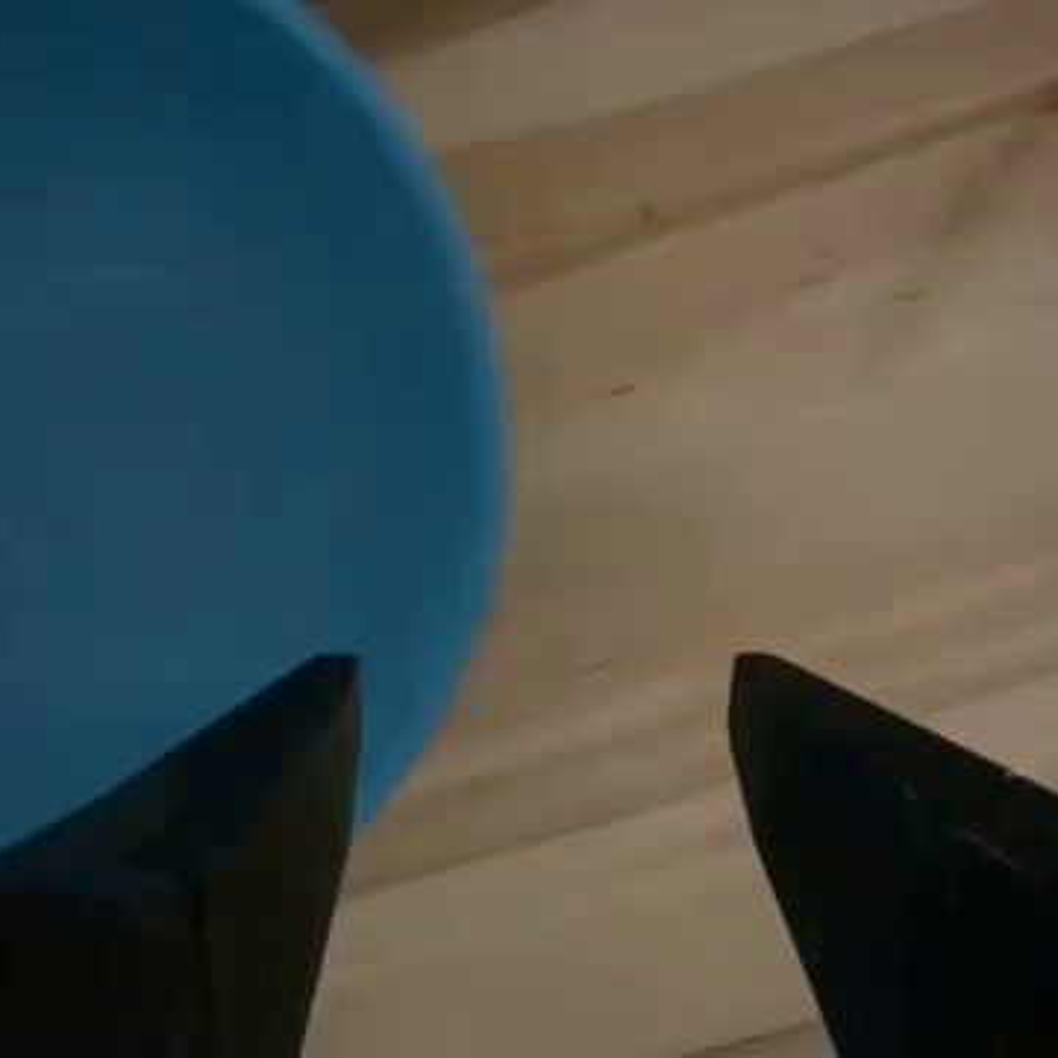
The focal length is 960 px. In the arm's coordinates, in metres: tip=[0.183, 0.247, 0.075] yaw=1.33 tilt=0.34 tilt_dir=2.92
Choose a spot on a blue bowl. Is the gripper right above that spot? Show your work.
Blue bowl: at (16, 409)
Going straight down, the gripper lands at: (531, 626)
Gap right in the picture ~ -0.101 m
Gap up in the picture ~ 0.043 m
Picture right, in the arm's axes = (cos(yaw), sin(yaw)) = (cos(1.33), sin(1.33)) = (0.238, 0.971)
Picture up, in the arm's axes = (-sin(yaw), cos(yaw)) = (-0.971, 0.238)
Move = gap right * picture right + gap up * picture up = -0.101 * (0.238, 0.971) + 0.043 * (-0.971, 0.238) = (-0.066, -0.088) m
New position = tip + move = (0.183, 0.247) + (-0.066, -0.088) = (0.117, 0.159) m
Length of the move = sqrt((-0.066)**2 + (-0.088)**2) = 0.110 m
Lined up (within 0.02 m)? 0.110 >= 0.02, so no
